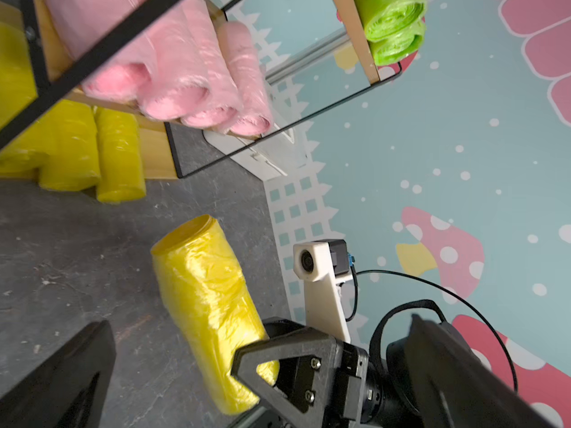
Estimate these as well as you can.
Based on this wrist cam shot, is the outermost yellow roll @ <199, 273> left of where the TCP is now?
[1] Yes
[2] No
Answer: [1] Yes
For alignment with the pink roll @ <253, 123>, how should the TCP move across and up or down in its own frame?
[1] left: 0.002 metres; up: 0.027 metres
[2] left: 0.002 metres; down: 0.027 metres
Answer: [2] left: 0.002 metres; down: 0.027 metres
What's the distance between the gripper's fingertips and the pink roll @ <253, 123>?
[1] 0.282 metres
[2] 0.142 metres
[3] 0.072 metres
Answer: [1] 0.282 metres
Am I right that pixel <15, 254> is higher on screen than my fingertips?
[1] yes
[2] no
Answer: [1] yes
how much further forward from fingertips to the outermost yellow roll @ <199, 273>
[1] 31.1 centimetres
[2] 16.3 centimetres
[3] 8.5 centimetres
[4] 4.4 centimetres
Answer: [3] 8.5 centimetres
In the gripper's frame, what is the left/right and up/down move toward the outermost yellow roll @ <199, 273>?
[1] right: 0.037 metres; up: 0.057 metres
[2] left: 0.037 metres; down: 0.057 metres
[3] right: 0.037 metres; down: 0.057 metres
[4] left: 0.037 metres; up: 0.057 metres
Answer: [2] left: 0.037 metres; down: 0.057 metres
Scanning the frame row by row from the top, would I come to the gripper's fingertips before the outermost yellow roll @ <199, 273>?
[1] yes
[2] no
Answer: [2] no
